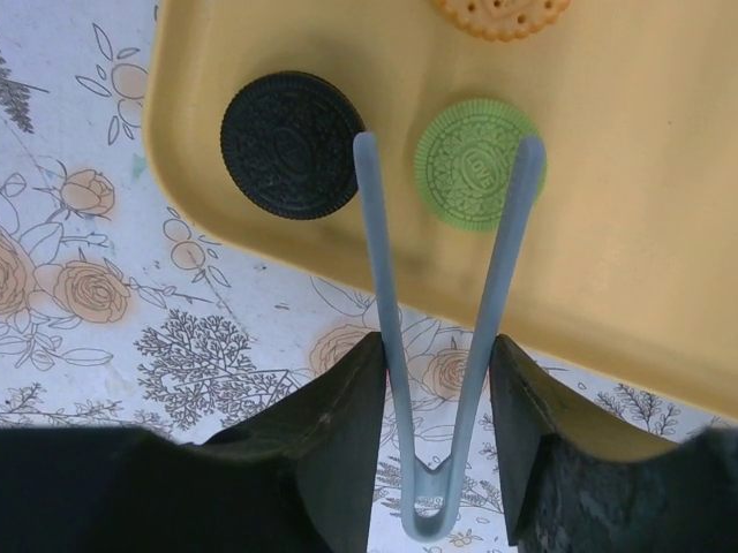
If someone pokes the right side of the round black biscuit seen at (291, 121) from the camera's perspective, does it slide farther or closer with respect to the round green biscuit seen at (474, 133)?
Farther
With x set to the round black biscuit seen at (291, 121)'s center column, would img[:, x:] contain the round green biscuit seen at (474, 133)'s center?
Yes
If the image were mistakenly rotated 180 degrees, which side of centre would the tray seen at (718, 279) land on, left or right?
Left
